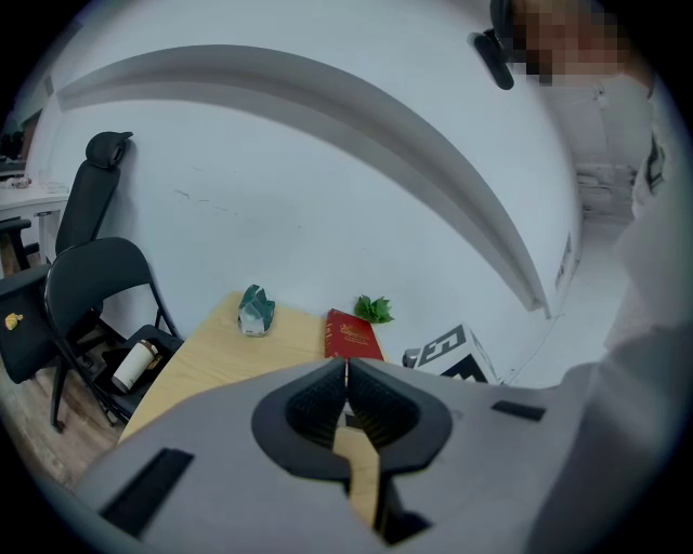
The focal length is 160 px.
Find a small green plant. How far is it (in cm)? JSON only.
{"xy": [376, 312], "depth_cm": 66.4}
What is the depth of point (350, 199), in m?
0.53
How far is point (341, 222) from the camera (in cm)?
55.3
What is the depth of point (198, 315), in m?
0.54
